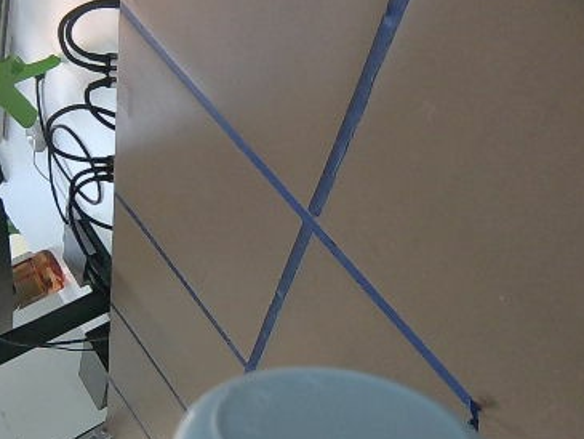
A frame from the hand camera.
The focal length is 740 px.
The spot at pixel 440,228 and the spot at pixel 245,170: which of them is farther from the lens? Use a full sentence.
In this photo, of the spot at pixel 440,228 and the spot at pixel 245,170, the more distant one is the spot at pixel 245,170.
camera to the spot at pixel 536,175 distance pls
(in cm) Use a full sentence.
Looking through the camera, the spot at pixel 536,175 is about 33 cm away.
Check whether the distance from the camera to the spot at pixel 421,5 exceeds 20 cm.
yes
Hey, which is nearer the camera, the spot at pixel 455,324 or the spot at pixel 44,154? Use a full sentence.
Of the spot at pixel 455,324 and the spot at pixel 44,154, the shallower in depth is the spot at pixel 455,324.
